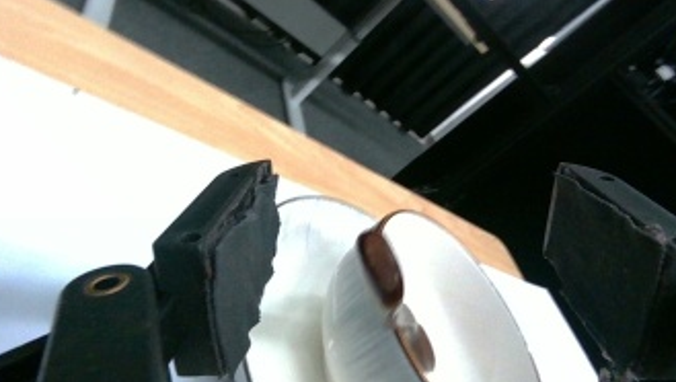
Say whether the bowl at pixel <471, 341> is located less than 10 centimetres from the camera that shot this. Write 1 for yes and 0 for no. 0
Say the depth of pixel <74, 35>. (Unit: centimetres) 26.9 centimetres
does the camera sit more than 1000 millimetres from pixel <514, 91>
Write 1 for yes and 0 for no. 1
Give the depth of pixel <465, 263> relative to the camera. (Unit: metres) 0.241 metres
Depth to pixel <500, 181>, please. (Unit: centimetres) 146.7 centimetres
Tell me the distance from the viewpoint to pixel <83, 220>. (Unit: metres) 0.180 metres
